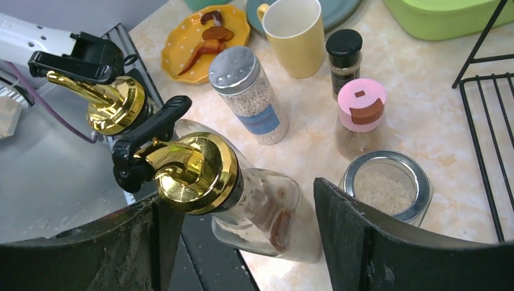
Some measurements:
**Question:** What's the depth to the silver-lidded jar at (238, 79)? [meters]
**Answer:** The silver-lidded jar at (238, 79) sits about 0.272 meters away.

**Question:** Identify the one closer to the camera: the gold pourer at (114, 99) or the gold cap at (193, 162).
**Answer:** The nearer one is the gold cap.

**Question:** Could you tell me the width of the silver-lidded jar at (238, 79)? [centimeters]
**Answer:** 5.4 centimeters

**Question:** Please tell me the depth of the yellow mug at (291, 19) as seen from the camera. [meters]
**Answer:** Somewhere near 0.389 meters.

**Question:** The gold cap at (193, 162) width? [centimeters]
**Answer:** Around 3.3 centimeters across.

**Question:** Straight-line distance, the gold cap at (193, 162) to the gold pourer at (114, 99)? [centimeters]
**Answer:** Just about 7.2 centimeters.

